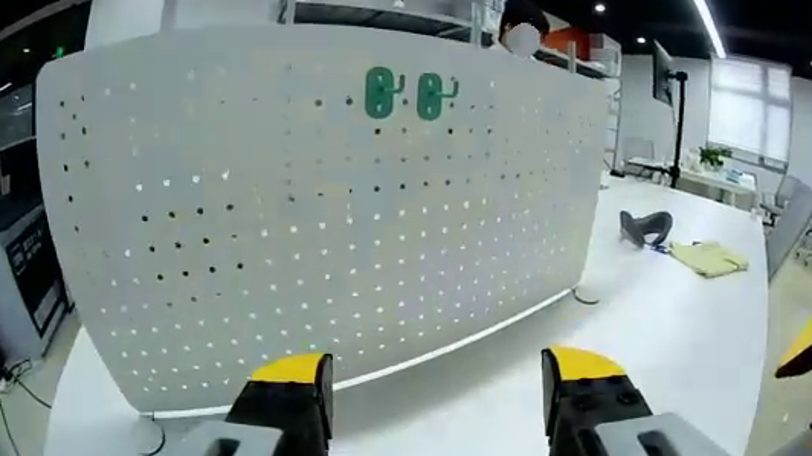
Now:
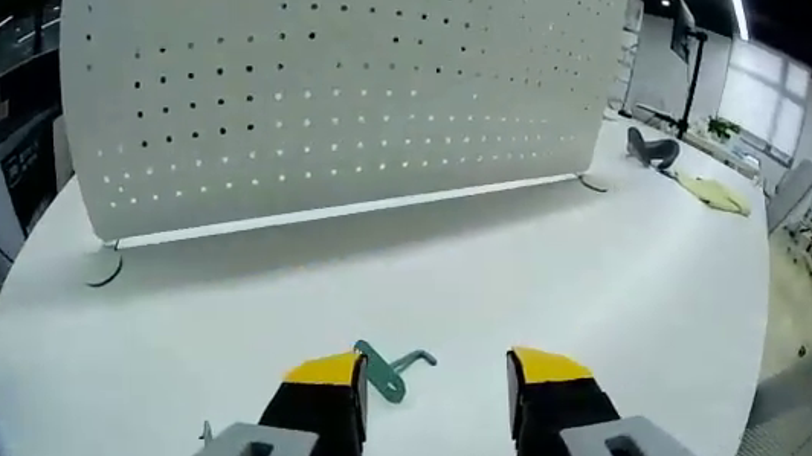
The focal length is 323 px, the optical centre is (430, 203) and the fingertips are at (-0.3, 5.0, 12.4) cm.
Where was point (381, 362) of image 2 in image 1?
out of view
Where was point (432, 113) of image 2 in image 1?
[423, 274]
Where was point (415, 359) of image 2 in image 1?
out of view
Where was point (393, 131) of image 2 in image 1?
[386, 298]
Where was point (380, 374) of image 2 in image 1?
out of view
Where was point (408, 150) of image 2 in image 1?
[403, 311]
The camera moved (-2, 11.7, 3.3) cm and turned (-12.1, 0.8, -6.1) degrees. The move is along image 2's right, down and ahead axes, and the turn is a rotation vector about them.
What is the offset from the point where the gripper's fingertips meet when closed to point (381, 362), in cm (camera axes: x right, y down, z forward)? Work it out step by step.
In image 1: out of view, so can't triangulate
Estimated depth ≈ 16.1 cm
Right of the camera ≈ -2.7 cm
Down from the camera ≈ 8.8 cm
Offset = (right, down, depth) - fingertips = (-2.7, 8.8, 16.1) - (-0.3, 5.0, 12.4) = (-2.4, 3.8, 3.7) cm
Between the fingers? no
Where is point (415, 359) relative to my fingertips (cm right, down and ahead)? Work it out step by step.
In image 1: out of view, so can't triangulate
Estimated depth ≈ 19.1 cm
Right of the camera ≈ -1.0 cm
Down from the camera ≈ 10.0 cm
Offset = (right, down, depth) - fingertips = (-1.0, 10.0, 19.1) - (-0.3, 5.0, 12.4) = (-0.7, 5.0, 6.7) cm
Between the fingers? no
